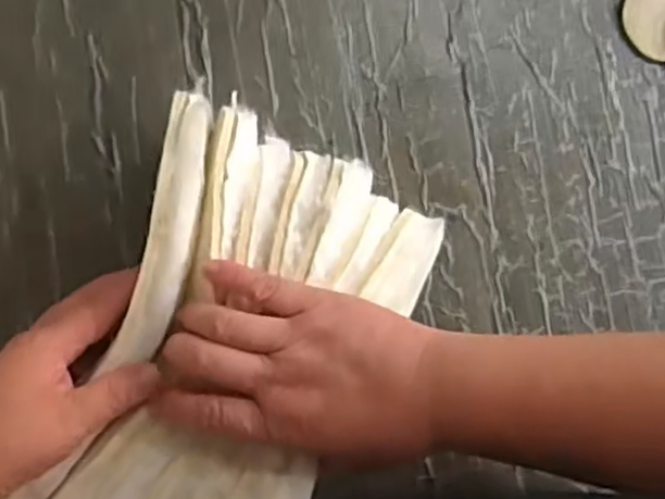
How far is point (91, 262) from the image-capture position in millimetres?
498

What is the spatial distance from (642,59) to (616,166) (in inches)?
3.18

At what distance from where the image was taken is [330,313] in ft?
1.292

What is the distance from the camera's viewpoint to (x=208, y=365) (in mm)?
387

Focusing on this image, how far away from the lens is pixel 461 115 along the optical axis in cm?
51.8

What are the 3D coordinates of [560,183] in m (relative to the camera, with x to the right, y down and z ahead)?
(0.159, -0.048, 0.524)

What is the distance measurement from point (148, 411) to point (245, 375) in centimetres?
7.1

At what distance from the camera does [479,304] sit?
516 mm

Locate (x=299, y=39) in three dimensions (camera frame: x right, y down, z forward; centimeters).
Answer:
(-2.2, -14.4, 50.9)

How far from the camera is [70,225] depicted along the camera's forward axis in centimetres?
49.6

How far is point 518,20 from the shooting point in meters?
0.523

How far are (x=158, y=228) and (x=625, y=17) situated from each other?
35.9 cm

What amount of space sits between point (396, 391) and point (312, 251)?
0.089 metres

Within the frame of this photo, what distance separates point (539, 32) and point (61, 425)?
392mm

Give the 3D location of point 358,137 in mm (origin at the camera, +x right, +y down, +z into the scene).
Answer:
(18, -78, 514)

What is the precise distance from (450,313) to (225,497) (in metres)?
0.184

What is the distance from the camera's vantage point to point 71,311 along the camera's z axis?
424mm

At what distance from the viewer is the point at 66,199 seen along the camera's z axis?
49.6 centimetres
